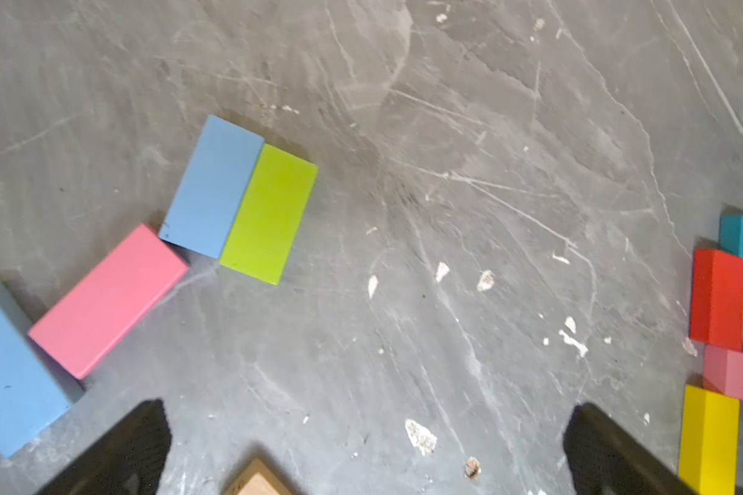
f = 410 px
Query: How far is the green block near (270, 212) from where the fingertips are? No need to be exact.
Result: Close to 13 cm.
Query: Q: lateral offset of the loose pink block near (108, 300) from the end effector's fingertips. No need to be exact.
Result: Roughly 11 cm left.
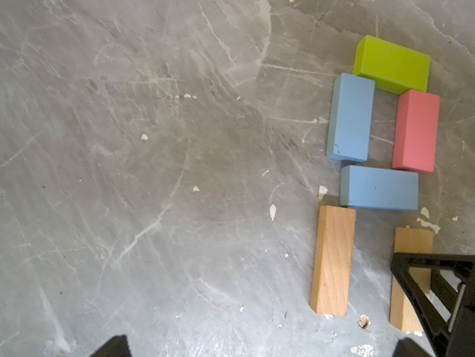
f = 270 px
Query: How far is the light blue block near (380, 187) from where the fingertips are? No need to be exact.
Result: Close to 16 cm.
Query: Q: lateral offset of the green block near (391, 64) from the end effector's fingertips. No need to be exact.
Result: Roughly 11 cm right.
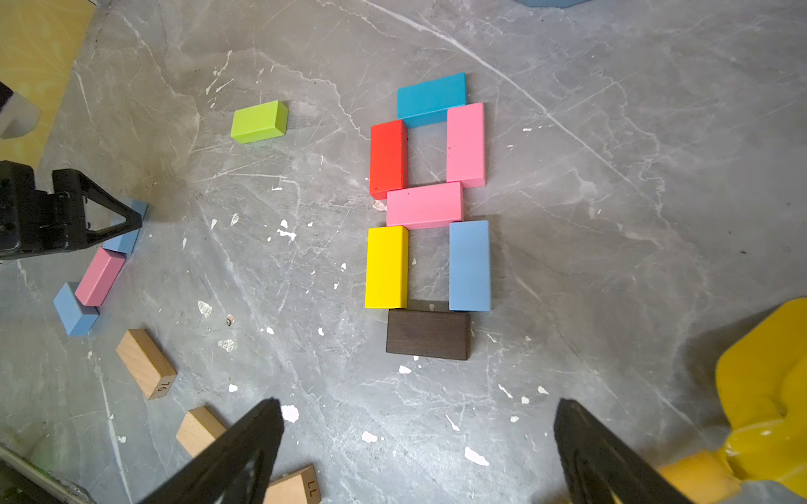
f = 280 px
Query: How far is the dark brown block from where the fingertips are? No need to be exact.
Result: Close to 11 cm.
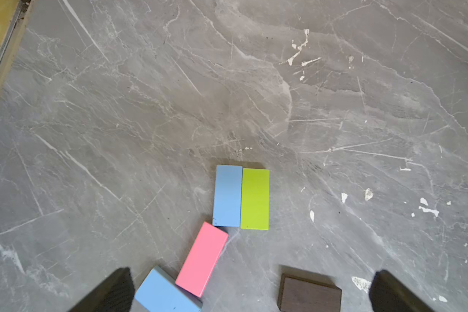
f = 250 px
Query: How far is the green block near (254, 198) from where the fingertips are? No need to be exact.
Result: Close to 17 cm.
